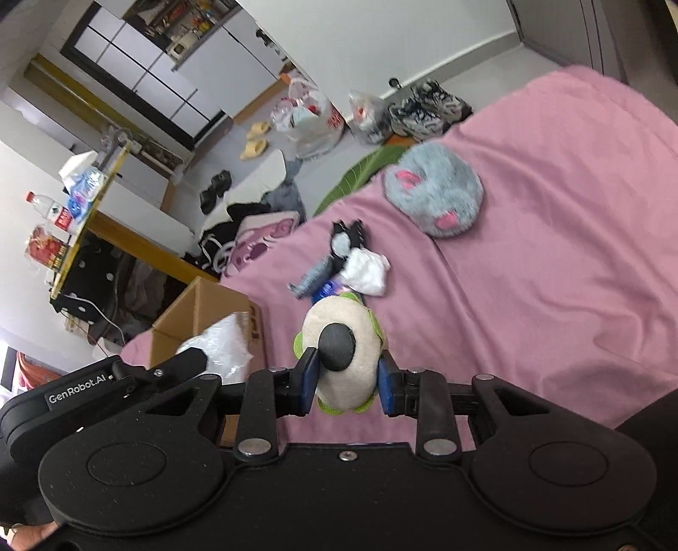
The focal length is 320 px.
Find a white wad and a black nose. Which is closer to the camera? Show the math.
White wad: pixel (367, 271), depth ≈ 30.0 cm
Black nose: pixel (343, 356), depth ≈ 12.7 cm
Compare the depths: 12.7 < 30.0
Closer to the camera: black nose
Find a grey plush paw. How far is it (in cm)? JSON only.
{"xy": [437, 189], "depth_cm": 25.2}
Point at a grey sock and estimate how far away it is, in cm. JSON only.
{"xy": [312, 280], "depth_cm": 33.7}
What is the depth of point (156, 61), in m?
1.850
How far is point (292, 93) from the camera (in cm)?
120.1
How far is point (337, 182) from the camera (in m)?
1.169
